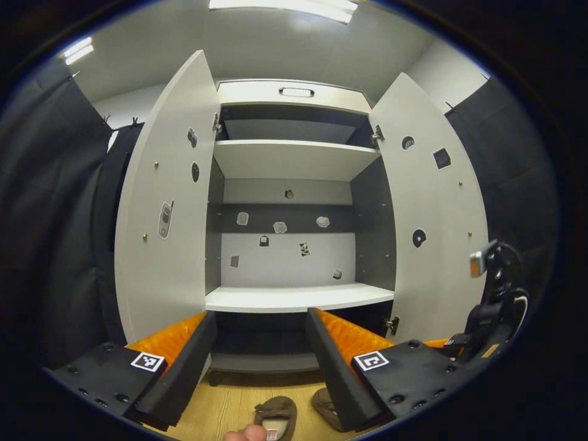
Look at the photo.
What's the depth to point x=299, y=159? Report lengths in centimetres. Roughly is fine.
In camera coordinates, point x=299, y=159 has a depth of 58 centimetres.
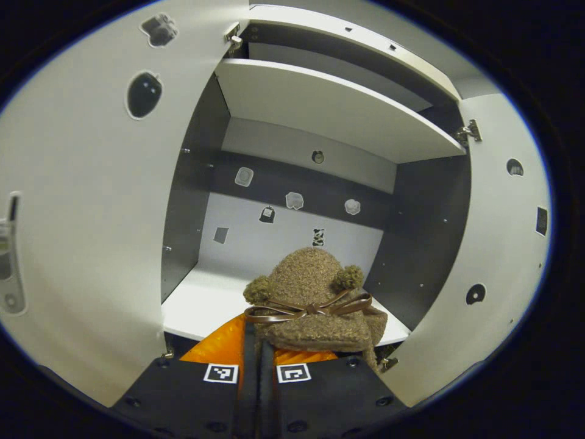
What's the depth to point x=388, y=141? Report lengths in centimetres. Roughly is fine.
In camera coordinates, point x=388, y=141 has a depth of 38 centimetres.
